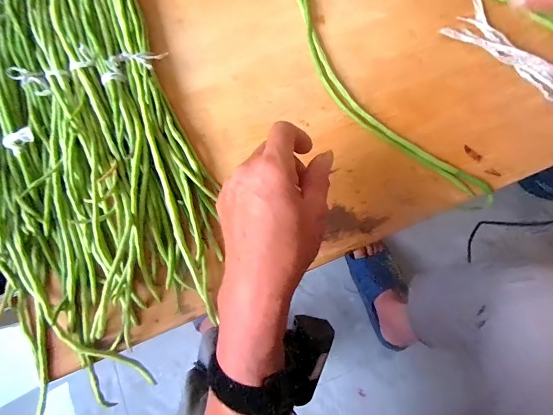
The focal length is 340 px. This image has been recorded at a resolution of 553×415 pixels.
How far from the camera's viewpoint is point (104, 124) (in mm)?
377

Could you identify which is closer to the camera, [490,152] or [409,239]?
[490,152]

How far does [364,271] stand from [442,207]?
1.425 ft

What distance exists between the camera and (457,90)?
41.4cm

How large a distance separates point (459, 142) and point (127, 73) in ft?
1.336

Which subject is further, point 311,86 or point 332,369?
point 332,369

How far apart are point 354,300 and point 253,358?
614 mm

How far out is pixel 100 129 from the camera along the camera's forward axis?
37.6cm

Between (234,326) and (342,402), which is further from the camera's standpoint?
(342,402)

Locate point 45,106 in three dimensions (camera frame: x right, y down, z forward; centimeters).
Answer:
(-27.7, -12.0, 37.7)

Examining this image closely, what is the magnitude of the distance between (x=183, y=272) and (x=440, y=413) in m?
0.696

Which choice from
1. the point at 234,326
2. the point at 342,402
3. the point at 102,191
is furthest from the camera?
the point at 342,402

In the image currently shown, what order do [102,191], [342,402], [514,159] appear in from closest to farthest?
[102,191] < [514,159] < [342,402]

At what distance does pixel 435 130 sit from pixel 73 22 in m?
0.468

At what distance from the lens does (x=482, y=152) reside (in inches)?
16.02

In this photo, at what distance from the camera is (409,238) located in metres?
0.830

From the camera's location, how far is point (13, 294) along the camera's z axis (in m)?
0.365

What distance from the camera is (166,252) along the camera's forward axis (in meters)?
0.372

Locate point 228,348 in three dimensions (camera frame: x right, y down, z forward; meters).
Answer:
(-0.036, 0.102, 0.252)

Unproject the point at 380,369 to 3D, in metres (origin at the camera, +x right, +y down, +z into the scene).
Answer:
(0.229, 0.363, 0.804)

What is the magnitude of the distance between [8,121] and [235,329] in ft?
1.214

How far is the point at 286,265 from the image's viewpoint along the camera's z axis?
0.244 metres

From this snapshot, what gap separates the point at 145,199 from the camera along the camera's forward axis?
371 mm
